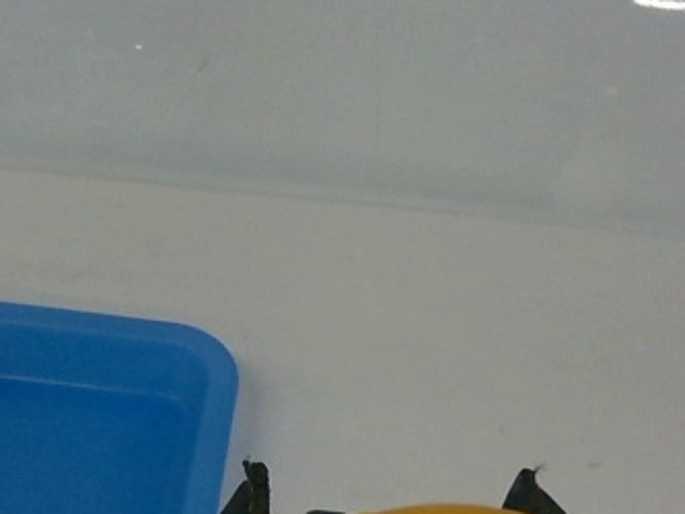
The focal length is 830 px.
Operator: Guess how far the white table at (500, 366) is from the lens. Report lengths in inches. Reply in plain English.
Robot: Estimated at 17.6 inches.
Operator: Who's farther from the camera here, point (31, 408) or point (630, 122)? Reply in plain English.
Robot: Looks like point (630, 122).
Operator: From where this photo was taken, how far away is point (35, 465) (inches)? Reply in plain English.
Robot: It's about 13.7 inches away.
